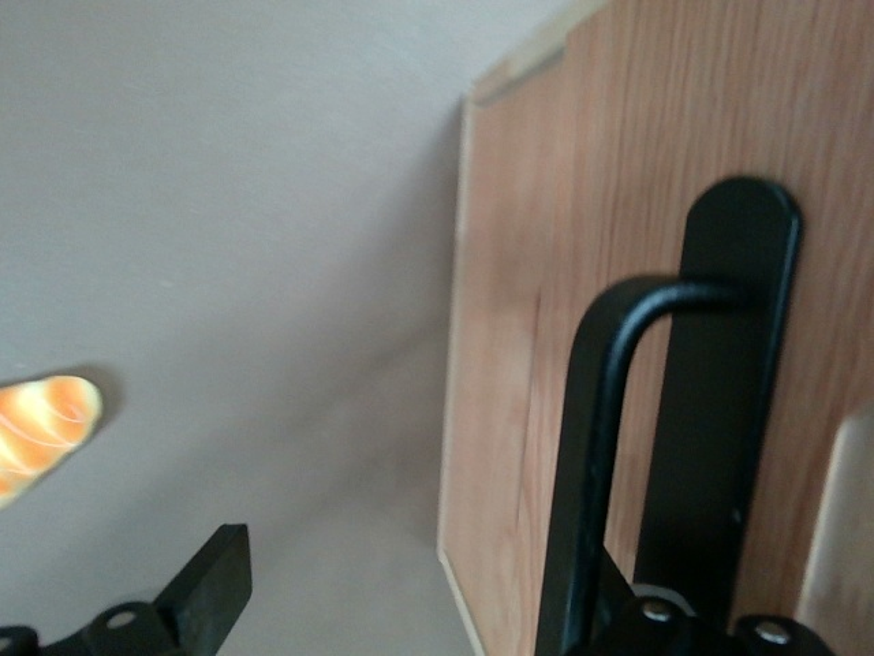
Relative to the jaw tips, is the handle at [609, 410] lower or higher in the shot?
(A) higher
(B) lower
A
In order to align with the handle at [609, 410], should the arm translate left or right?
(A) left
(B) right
B
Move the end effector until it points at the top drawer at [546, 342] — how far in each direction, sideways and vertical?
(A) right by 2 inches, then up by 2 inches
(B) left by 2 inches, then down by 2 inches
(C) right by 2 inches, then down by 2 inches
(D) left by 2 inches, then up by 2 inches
A
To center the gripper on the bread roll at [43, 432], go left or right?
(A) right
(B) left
B
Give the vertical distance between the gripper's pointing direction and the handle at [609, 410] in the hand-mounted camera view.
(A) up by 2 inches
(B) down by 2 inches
A
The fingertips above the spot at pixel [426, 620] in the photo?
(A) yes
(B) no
A
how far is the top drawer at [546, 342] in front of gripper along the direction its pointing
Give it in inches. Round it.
3 inches.
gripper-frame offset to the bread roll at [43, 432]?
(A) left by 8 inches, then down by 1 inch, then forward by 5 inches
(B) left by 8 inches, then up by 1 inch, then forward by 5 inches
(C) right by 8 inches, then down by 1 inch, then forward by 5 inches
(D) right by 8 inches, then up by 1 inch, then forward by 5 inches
A
